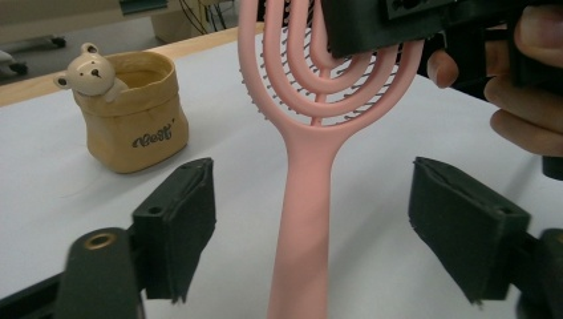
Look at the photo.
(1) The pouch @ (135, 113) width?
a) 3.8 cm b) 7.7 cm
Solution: b
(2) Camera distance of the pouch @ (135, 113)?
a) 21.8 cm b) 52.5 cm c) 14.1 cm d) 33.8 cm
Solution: a
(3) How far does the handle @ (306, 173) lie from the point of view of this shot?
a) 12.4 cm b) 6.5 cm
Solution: a
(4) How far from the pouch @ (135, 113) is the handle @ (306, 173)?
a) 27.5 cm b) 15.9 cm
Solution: b
